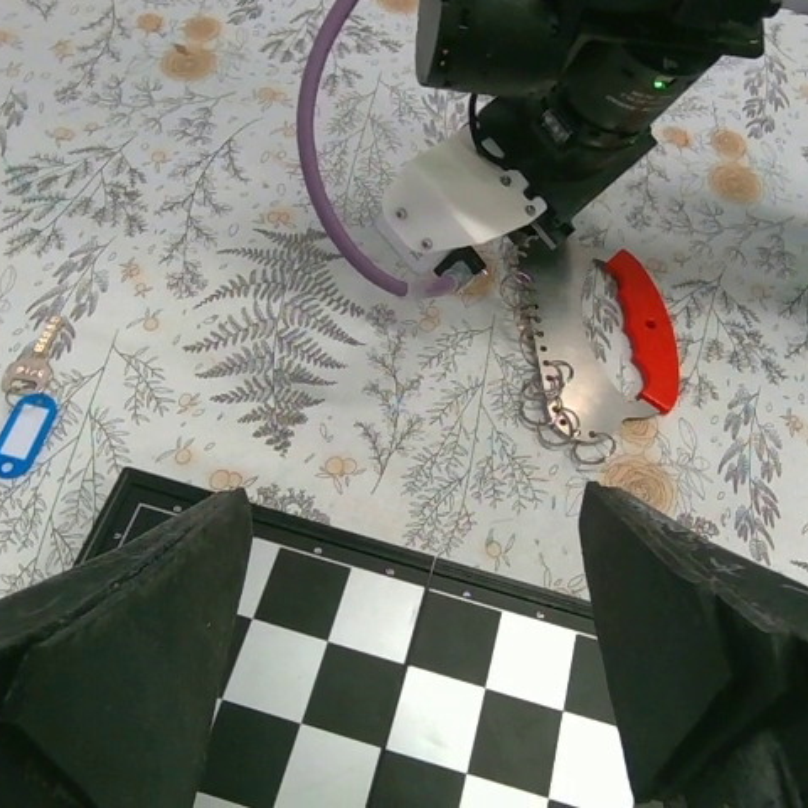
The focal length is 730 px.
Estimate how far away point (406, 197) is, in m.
0.359
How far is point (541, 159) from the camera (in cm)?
36.3
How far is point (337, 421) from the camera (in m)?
0.399
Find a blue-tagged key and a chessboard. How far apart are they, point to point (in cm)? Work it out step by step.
Blue-tagged key: at (15, 453), depth ≈ 37.1 cm
Chessboard: at (416, 691), depth ≈ 31.6 cm
Gap across the image ≈ 23.0 cm
Depth gap = 37.1 - 31.6 = 5.5 cm
Straight-line distance = sqrt(gap across the image^2 + depth gap^2) = sqrt(23.0^2 + 5.5^2) = 23.6 cm
